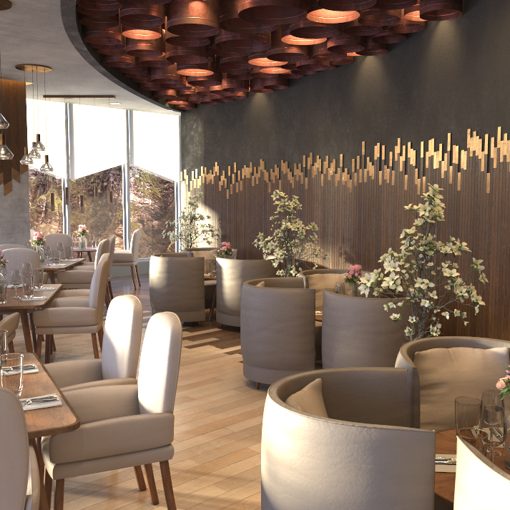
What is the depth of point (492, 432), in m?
2.161
